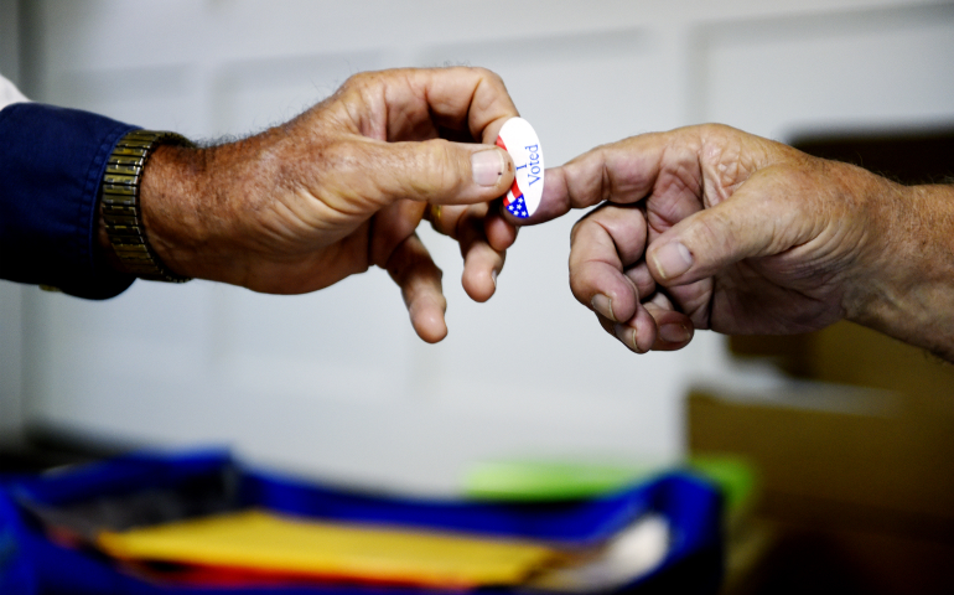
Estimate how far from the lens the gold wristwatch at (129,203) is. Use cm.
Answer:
49.6
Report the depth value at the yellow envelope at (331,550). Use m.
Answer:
0.701
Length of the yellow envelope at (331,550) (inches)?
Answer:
11.8
